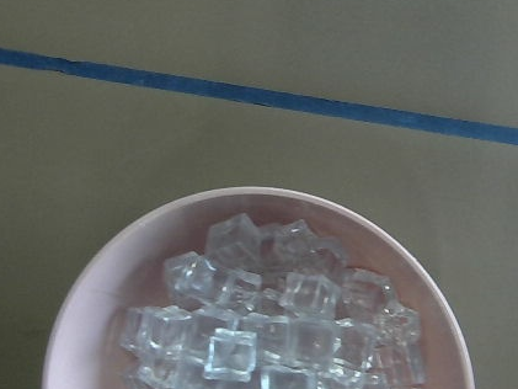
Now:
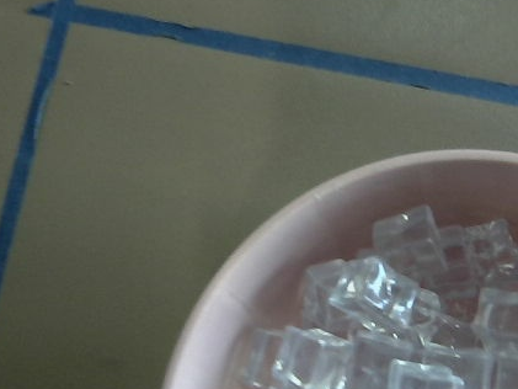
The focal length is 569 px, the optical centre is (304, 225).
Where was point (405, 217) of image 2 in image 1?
[230, 222]
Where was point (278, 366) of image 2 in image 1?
[143, 334]
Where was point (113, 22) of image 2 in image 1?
[10, 59]
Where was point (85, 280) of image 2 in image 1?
[8, 271]
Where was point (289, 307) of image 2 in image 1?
[158, 288]
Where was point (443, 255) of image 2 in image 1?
[261, 247]
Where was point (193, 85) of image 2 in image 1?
[80, 110]
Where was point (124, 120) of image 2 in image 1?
[27, 141]
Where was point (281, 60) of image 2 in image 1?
[149, 87]
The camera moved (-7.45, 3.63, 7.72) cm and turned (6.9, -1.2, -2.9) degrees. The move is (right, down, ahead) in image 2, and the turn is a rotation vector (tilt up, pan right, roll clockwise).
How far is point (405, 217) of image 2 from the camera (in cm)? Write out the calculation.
In image 1: (230, 222)
Lens distortion: small
With the camera's turn undone = (230, 222) rotated by (-6.9, 1.2, 2.9) degrees = (240, 287)
Parallax in x = 240 − 405 = -165 px
Pixels from centre = 240 − 304 = -64 px
Depth = (focal length × move right − pixels from centre × move ahead) / parallax = (569 × (-7.45) − (-64) × 7.72) / (-165) = (-4239.05 − (-494.08)) / (-165) = -3744.97 / (-165) = 22.7 cm
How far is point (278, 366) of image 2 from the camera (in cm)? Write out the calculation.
In image 1: (143, 334)
Lens distortion: small
With the camera's turn undone = (143, 334) rotated by (-6.9, 1.2, 2.9) degrees = (144, 398)
Parallax in x = 144 − 278 = -134 px
Pixels from centre = 144 − 304 = -160 px
Depth = (focal length × move right − pixels from centre × move ahead) / parallax = (569 × (-7.45) − (-160) × 7.72) / (-134) = (-4239.05 − (-1235.2)) / (-134) = -3003.85 / (-134) = 22.4 cm
